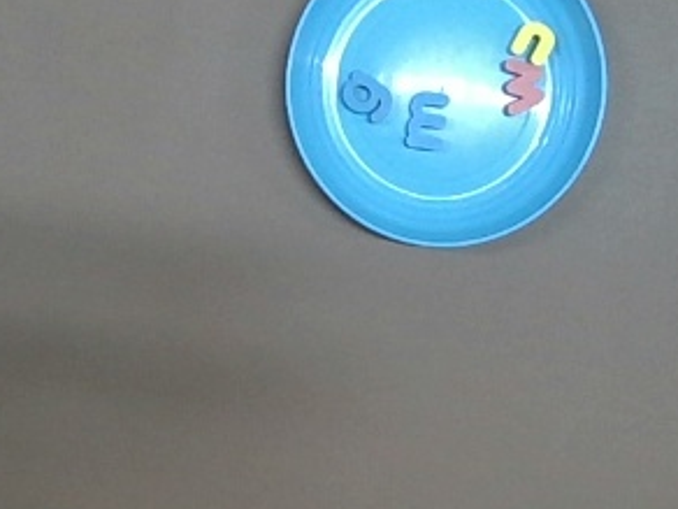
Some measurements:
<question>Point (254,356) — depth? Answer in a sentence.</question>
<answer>In camera coordinates, point (254,356) has a depth of 23.3 inches.</answer>
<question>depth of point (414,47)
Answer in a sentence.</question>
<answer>Point (414,47) sits 22.3 inches from the camera.</answer>
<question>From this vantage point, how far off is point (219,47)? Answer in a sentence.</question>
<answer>Looking through the camera, point (219,47) is about 22.5 inches away.</answer>
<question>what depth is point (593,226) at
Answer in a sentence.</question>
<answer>The camera sees point (593,226) at a depth of 23.0 inches.</answer>
